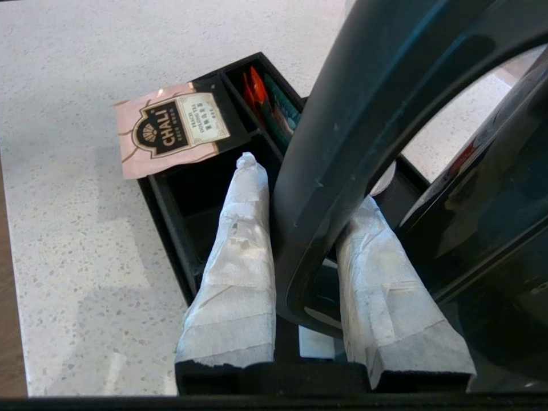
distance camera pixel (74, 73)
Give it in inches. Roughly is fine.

16 in, roughly.

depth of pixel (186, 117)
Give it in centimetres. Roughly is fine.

Maybe 27 cm.

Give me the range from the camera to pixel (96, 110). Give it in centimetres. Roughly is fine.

Pixel (96, 110) sits about 38 cm away.

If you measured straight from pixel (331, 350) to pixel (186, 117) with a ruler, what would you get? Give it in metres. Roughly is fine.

0.20 m

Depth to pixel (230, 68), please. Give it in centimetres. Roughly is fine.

30 cm from the camera.

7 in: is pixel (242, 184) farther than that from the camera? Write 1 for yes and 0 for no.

0

